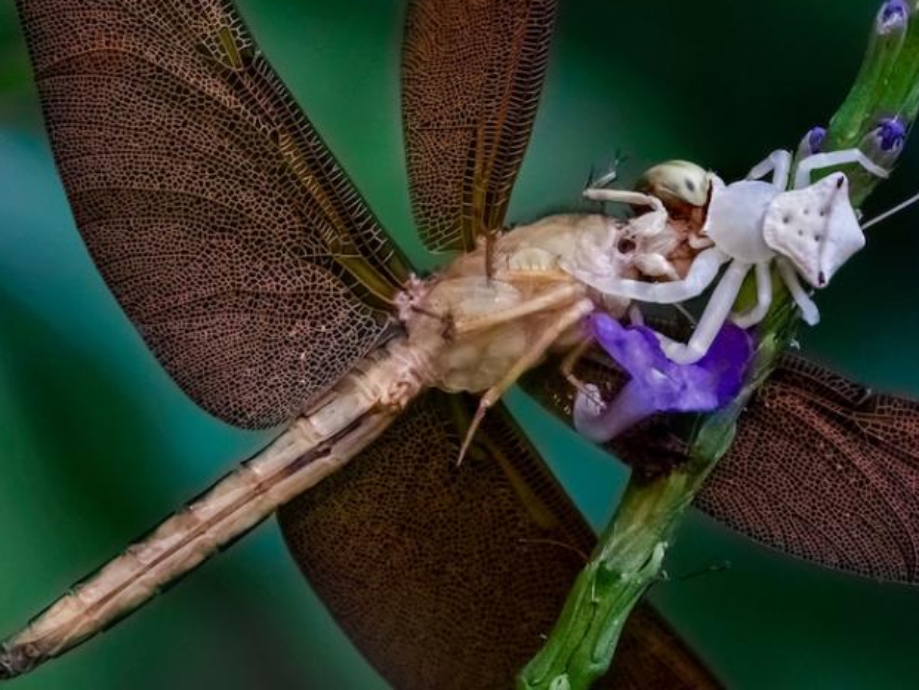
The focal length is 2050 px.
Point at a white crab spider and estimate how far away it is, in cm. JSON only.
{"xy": [748, 237], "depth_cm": 8.8}
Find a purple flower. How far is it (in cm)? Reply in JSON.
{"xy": [660, 378], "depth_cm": 8.9}
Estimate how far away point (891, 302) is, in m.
0.124
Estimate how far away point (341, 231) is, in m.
0.097
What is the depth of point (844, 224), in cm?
8.6
